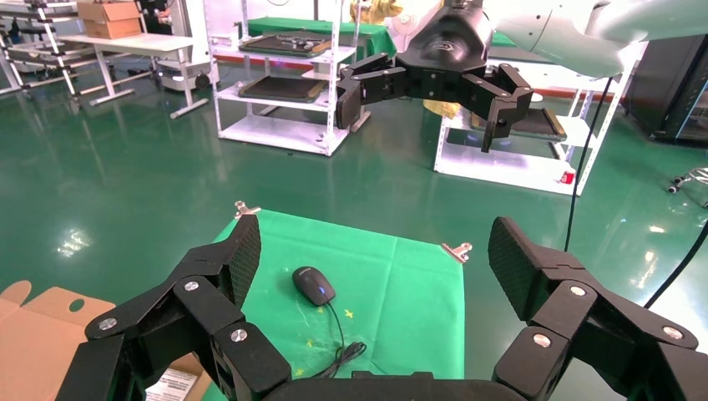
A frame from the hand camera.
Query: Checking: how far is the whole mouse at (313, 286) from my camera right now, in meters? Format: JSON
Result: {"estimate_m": 0.72}
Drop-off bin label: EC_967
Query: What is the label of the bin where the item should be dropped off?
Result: EC_967
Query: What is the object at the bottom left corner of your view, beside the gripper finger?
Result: It is an open brown cardboard box.
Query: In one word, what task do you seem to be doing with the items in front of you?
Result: Packing
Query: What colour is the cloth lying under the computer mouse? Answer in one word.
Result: Green
